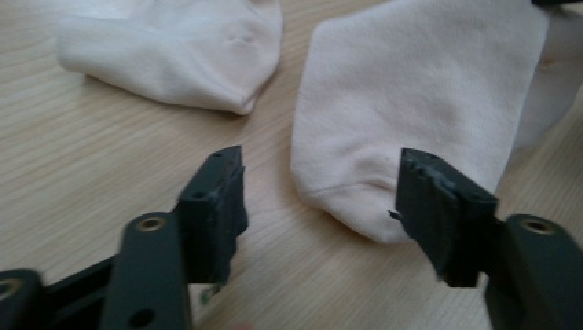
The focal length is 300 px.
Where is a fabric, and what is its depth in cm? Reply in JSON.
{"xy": [189, 54], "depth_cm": 13.2}
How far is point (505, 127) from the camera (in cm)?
12.7
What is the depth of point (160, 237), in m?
0.062
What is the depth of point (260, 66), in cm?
15.2
